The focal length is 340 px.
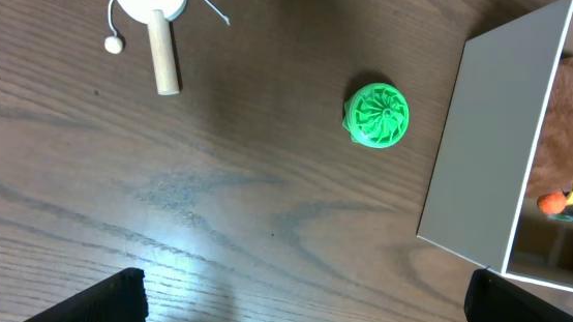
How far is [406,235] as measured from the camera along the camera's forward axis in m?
0.300

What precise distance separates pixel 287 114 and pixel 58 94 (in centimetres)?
16.8

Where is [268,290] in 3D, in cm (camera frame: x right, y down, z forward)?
(-1.5, 10.8, 28.0)

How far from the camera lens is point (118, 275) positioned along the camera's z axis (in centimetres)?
8.9

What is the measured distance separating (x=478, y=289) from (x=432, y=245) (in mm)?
243

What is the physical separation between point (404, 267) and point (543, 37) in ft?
0.685

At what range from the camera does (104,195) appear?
25.7 cm

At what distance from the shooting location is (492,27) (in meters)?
0.308

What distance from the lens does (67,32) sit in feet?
0.818

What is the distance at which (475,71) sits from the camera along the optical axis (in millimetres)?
278

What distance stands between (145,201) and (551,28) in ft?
1.017

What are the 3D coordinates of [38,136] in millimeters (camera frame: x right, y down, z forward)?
(-178, -18, 248)

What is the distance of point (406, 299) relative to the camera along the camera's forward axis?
11.89 inches

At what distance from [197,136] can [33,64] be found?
0.122 metres

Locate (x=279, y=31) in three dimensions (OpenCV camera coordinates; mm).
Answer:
(-5, -105, 275)

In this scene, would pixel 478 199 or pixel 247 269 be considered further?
pixel 247 269

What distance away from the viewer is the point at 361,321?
0.295 m

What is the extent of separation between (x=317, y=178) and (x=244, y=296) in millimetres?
115

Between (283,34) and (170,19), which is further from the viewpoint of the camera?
(283,34)

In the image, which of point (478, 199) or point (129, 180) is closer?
point (478, 199)

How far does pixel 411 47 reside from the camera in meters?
0.295
